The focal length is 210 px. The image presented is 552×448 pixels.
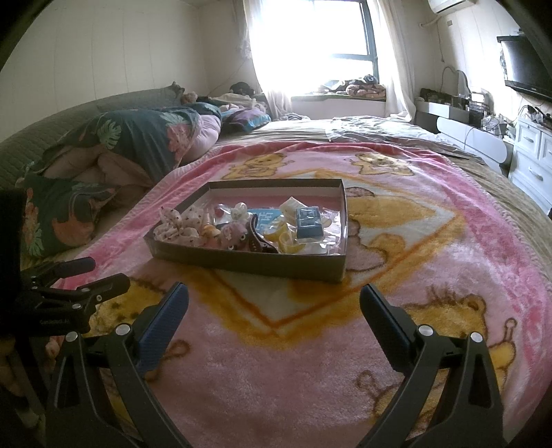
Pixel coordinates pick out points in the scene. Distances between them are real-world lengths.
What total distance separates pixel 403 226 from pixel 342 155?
0.403 meters

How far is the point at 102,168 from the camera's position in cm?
53.4

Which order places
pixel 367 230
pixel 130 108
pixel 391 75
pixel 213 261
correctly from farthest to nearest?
pixel 391 75 → pixel 130 108 → pixel 367 230 → pixel 213 261

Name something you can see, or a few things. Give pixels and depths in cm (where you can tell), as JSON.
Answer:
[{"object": "small blue box", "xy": [309, 222], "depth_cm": 24.5}, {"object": "pink blanket", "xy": [431, 241], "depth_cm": 25.9}, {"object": "window", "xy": [320, 30]}]

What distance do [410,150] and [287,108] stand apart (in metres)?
2.282

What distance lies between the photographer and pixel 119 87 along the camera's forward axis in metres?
1.179

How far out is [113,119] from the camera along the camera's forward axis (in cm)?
44.2

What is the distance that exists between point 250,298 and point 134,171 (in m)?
0.596

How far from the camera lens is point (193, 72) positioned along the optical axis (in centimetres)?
211.8

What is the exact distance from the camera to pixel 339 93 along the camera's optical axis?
2.358m

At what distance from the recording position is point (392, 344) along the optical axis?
6.9 centimetres

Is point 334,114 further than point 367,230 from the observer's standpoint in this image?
Yes

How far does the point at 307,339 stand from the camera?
17.4 cm

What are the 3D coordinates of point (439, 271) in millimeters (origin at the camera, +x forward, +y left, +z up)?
(208, -214, -58)

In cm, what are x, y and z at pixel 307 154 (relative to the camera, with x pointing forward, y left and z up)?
(67.9, -11.4, 24.3)

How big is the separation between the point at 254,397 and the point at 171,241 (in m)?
0.243

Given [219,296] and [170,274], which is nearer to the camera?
[219,296]

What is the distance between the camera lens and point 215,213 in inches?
14.77
